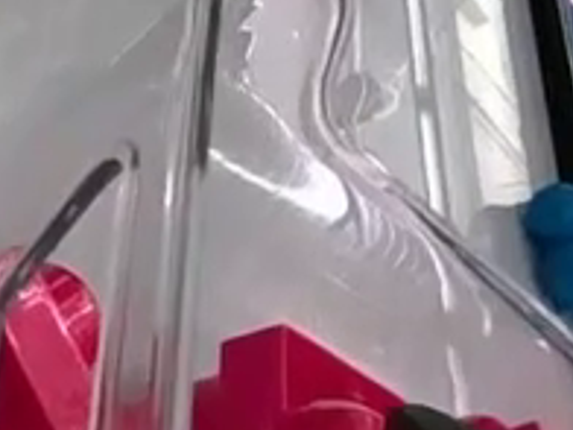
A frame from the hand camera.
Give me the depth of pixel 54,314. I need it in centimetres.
17.3 centimetres, roughly.
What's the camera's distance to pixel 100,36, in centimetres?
Depth: 28.3 centimetres.
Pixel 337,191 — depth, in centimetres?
Close to 37.7 centimetres.
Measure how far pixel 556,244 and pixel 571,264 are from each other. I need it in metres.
The distance is about 0.014 metres.
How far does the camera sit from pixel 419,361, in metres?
Around 0.389 metres.
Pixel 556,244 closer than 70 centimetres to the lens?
Yes
